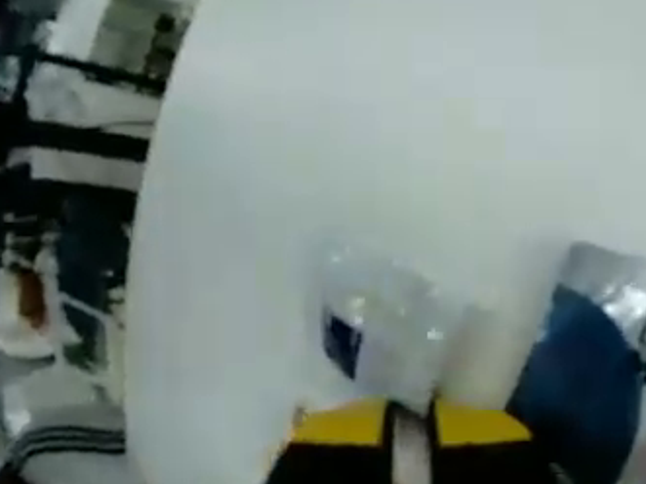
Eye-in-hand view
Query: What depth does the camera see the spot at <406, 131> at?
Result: 13.6 centimetres.
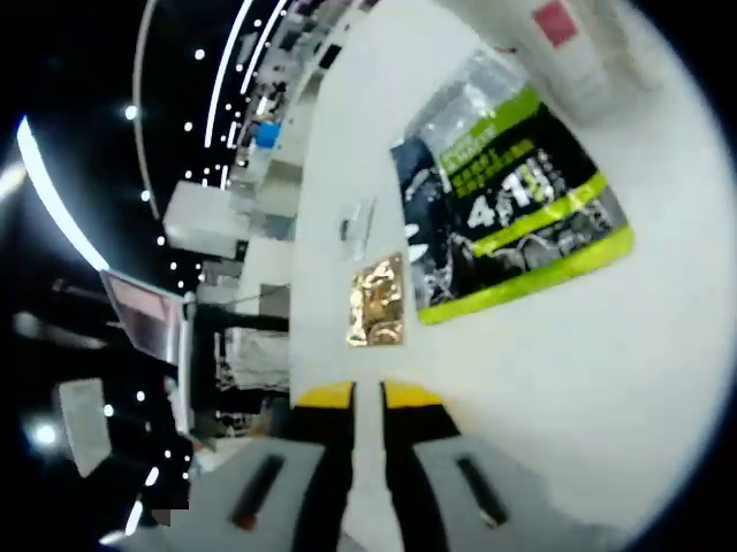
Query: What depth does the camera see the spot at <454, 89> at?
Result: 12.5 centimetres.
